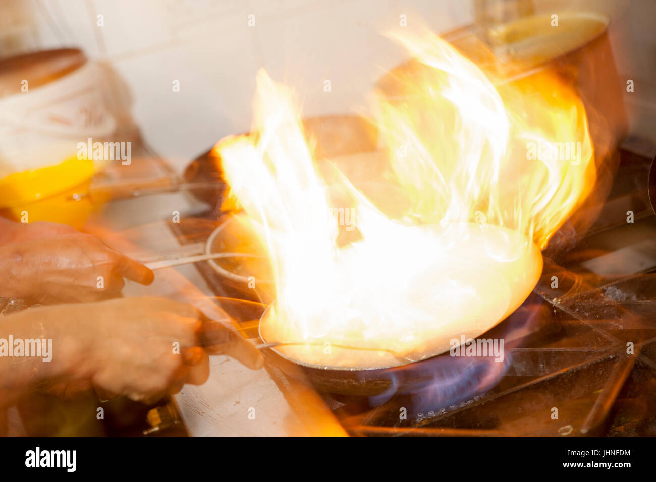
### which is deeper the spot at pixel (125, 338) or the spot at pixel (621, 191)
A) the spot at pixel (621, 191) B) the spot at pixel (125, 338)
A) the spot at pixel (621, 191)

### What's the range from the camera to the frying pan near (372, 361)?
A) 83 centimetres B) 42 centimetres
A) 83 centimetres

### Depth reading at the spot at pixel (216, 373)?
A) 49 centimetres B) 177 centimetres C) 93 centimetres D) 337 centimetres
C) 93 centimetres

### What's the length of the vector from the frying pan near (372, 361) to the spot at pixel (216, 373)?
A) 11 centimetres B) 6 centimetres C) 3 centimetres D) 20 centimetres
D) 20 centimetres

### Camera-to-spot at pixel (105, 408) range?
A) 23 centimetres B) 172 centimetres C) 88 centimetres D) 45 centimetres
C) 88 centimetres

